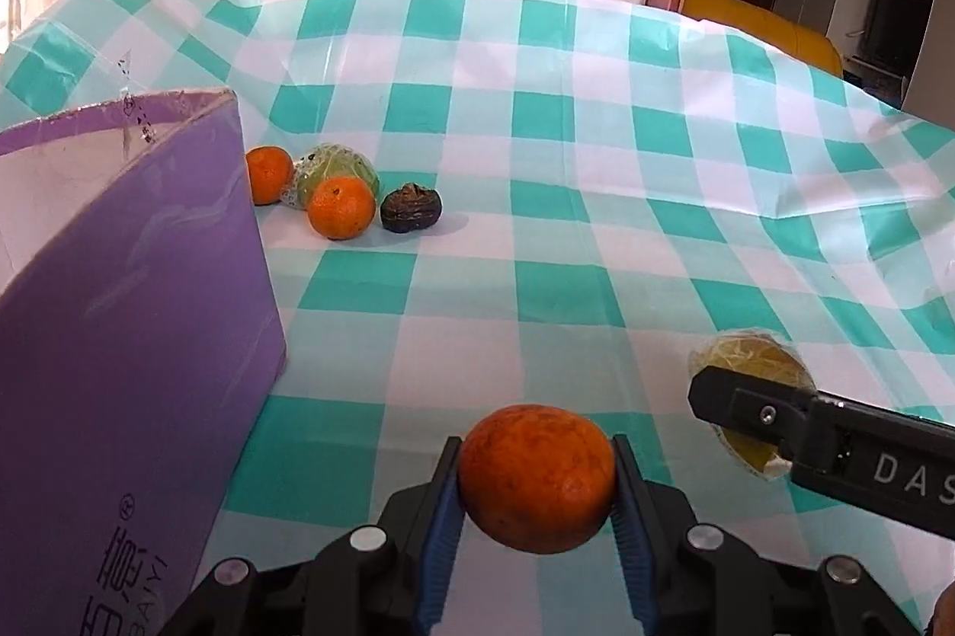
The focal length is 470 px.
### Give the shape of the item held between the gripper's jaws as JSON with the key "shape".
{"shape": "round"}

### Between the dark wrinkled fruit @ (410,208) and the creased teal-and-white checked plastic cloth @ (618,155), which is at greater depth?
The creased teal-and-white checked plastic cloth.

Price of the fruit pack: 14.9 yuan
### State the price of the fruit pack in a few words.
14.9 yuan

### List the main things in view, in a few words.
Gripper, fruit, purple box, checked tablecloth

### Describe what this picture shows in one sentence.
A black gripper holds a round orange fruit above a checked tablecloth, with more fruit and a purple box nearby.

### Before the grasp: does the dark wrinkled fruit @ (410,208) fit within a 62 mm grip aperture?
Yes.

